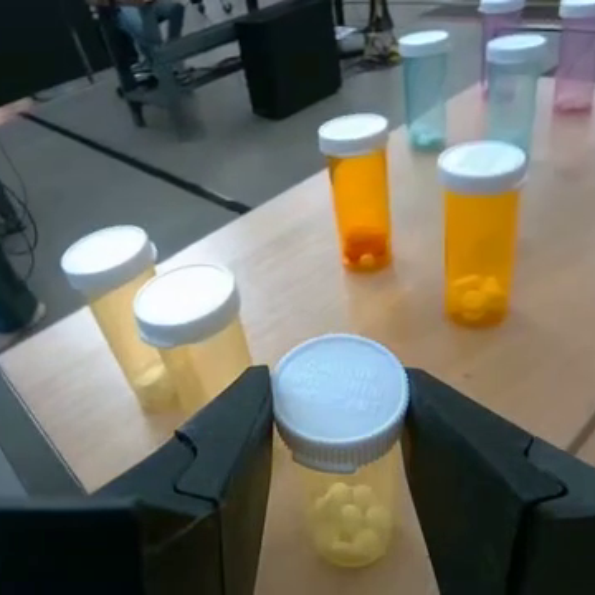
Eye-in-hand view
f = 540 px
Between the white cap at (x=342, y=382) and the yellow medicine bottle at (x=481, y=166), the one closer to the camera is the white cap.
The maximum extent of the yellow medicine bottle at (x=481, y=166) is roughly 64 millimeters.
Measured in 3D, the distance from the white cap at (x=342, y=382) to the yellow medicine bottle at (x=481, y=166) is 96 millimeters.
For the yellow medicine bottle at (x=481, y=166), the width is 23 millimeters.
